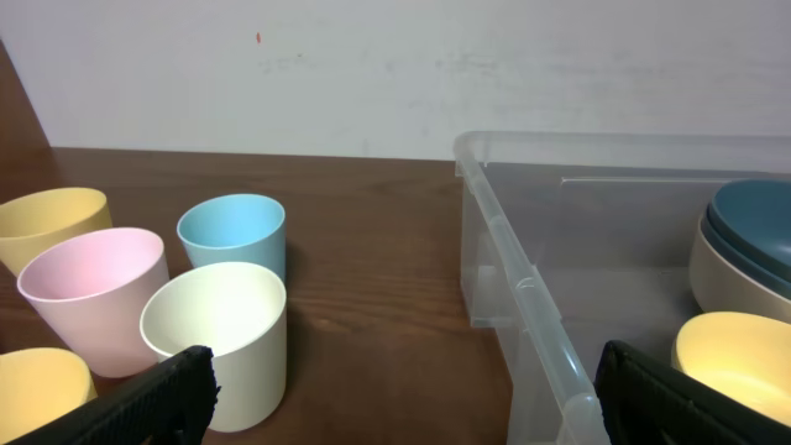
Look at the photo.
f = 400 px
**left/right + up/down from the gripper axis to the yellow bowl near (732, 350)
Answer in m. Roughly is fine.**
0.21 m to the right / 0.11 m down

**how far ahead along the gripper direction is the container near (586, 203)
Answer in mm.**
251 mm

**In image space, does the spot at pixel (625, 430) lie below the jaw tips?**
yes

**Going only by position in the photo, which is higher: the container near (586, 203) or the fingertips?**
the container near (586, 203)

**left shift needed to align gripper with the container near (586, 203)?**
no

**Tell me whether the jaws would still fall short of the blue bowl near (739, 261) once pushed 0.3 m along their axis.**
no

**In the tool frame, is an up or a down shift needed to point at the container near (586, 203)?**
down

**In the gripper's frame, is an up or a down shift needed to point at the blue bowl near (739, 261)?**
down

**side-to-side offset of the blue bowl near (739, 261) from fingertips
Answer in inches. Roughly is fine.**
9 in to the right

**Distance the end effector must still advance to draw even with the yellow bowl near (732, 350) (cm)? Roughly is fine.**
12 cm

